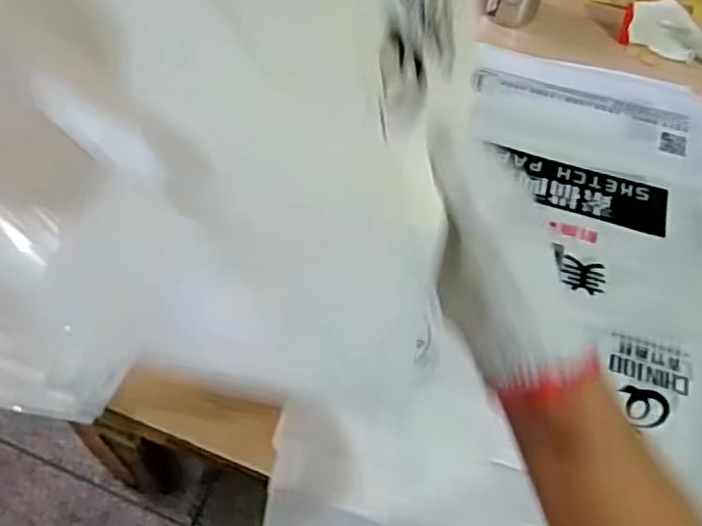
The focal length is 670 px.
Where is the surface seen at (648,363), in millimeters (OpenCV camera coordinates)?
(305, 98, 708)

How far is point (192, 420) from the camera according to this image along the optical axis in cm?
65.1

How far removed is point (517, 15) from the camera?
98.3cm

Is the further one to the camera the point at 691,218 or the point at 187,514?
the point at 187,514

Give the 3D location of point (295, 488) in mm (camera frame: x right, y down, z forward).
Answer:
(-51, 200, 636)

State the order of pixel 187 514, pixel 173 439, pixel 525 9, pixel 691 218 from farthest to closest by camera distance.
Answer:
pixel 187 514
pixel 525 9
pixel 691 218
pixel 173 439

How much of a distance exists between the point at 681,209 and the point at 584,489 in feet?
1.85

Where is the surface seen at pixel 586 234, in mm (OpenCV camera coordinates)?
(277, -38, 790)

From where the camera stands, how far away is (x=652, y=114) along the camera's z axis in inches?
34.16

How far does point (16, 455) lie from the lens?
1.39 m

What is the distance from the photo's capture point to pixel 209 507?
53.91 inches

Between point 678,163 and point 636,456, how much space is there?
0.61 metres

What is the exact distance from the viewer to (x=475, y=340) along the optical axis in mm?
363

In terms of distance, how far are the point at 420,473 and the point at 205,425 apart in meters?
0.20

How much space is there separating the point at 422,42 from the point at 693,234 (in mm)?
613

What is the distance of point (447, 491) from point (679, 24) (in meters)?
0.75

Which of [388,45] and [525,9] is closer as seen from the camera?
[388,45]

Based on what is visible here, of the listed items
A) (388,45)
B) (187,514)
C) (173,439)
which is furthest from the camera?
(187,514)

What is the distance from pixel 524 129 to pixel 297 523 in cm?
57.8

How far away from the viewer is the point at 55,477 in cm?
136.9

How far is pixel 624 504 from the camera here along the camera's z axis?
0.34 m

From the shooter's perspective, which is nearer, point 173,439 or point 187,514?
point 173,439

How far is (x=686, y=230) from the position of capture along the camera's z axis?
2.600 ft
